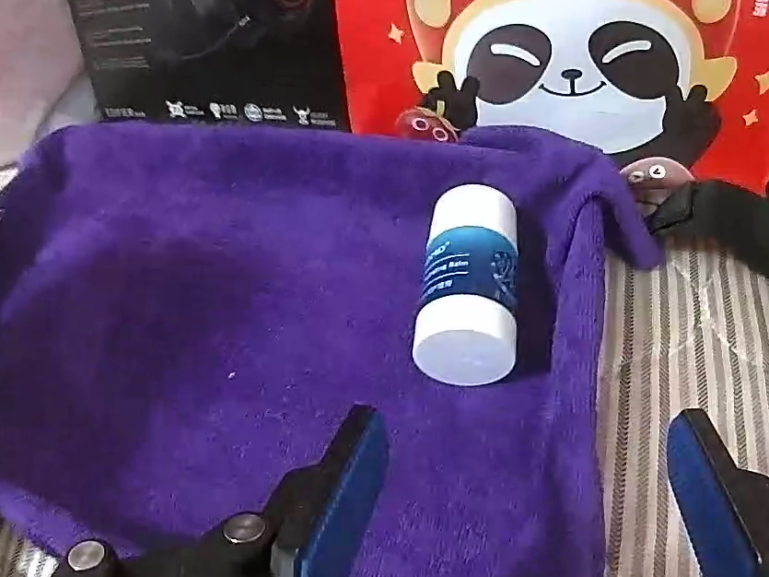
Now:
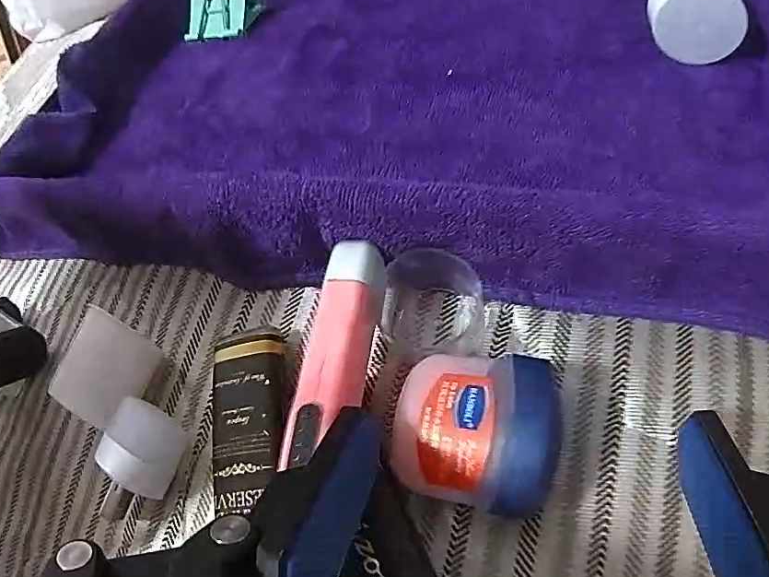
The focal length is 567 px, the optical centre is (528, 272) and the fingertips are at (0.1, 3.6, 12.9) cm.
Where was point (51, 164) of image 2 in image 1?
out of view
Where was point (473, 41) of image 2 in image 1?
[267, 330]
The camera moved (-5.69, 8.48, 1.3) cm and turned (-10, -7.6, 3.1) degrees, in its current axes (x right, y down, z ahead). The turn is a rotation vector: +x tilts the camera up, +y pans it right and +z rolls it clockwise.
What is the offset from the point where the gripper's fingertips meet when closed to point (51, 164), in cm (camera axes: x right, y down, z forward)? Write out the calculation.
Same point in image 1: out of view, so can't triangulate
Depth: about 18.5 cm
Right of the camera: about -21.6 cm
Down from the camera: about -4.9 cm
From the fingertips = (right, down, depth) - fingertips = (-21.6, -4.9, 18.5) - (0.1, 3.6, 12.9) = (-21.7, -8.5, 5.6) cm
Would the fingertips close on that exact spot? no
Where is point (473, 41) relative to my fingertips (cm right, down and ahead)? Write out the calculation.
Same point in image 1: (267, 330)
Lens distortion: too large to triangulate
Depth: about 21.4 cm
Right of the camera: about -2.2 cm
Down from the camera: about -9.3 cm
From the fingertips = (right, down, depth) - fingertips = (-2.2, -9.3, 21.4) - (0.1, 3.6, 12.9) = (-2.3, -12.9, 8.5) cm
Would the fingertips close on that exact spot? no
